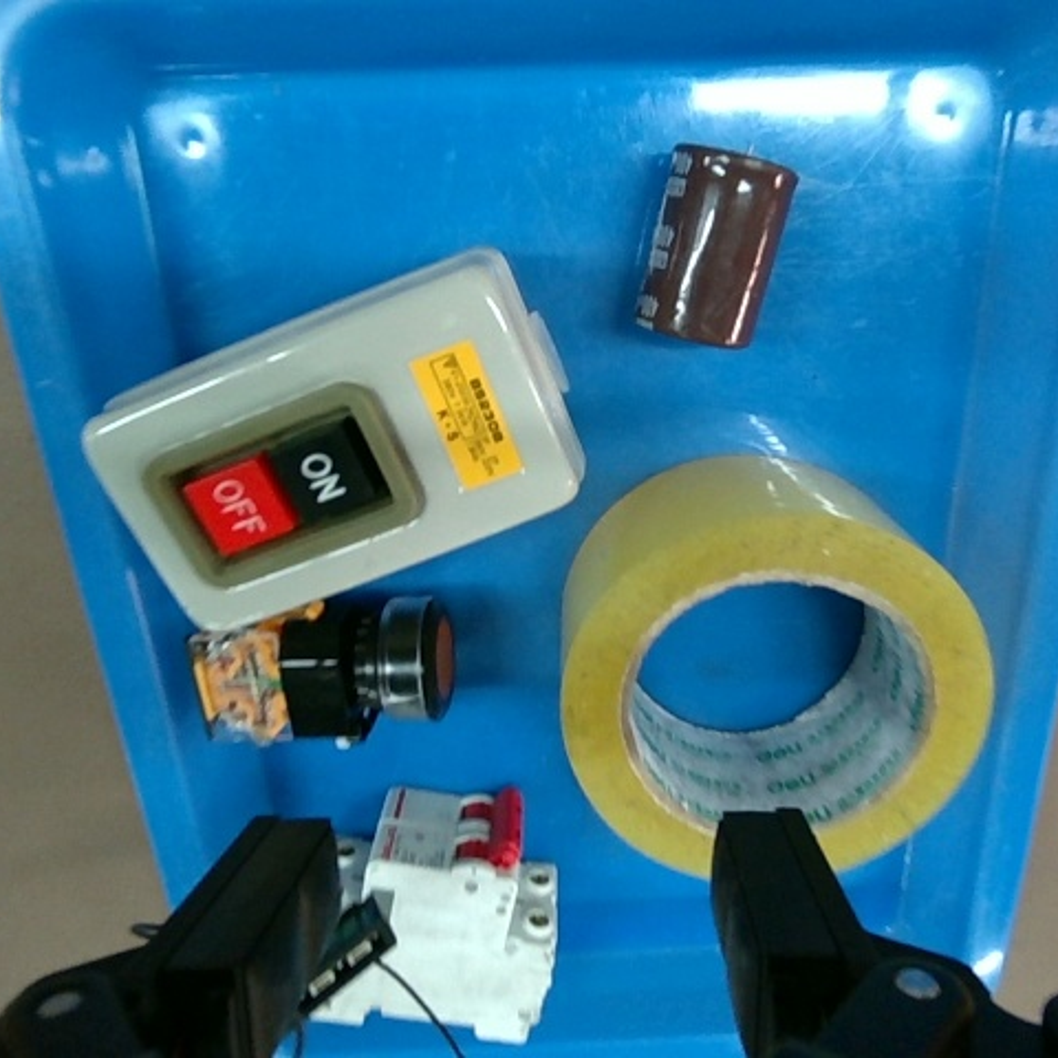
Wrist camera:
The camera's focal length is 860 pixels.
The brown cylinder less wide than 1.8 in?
yes
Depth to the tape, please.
9.4 in
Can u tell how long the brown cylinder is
1.7 in
